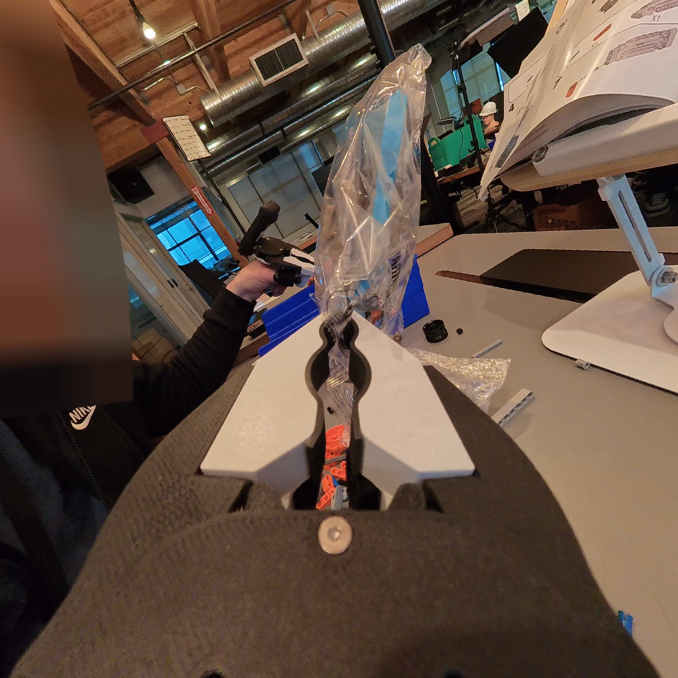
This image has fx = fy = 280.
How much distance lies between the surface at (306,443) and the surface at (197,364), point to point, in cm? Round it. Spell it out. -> sixty centimetres
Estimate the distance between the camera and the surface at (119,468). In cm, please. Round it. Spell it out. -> thirty-four centimetres
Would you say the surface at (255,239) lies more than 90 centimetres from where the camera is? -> no
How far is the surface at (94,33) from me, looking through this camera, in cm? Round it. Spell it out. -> two hundred ninety centimetres
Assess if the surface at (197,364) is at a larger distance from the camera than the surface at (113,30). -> no
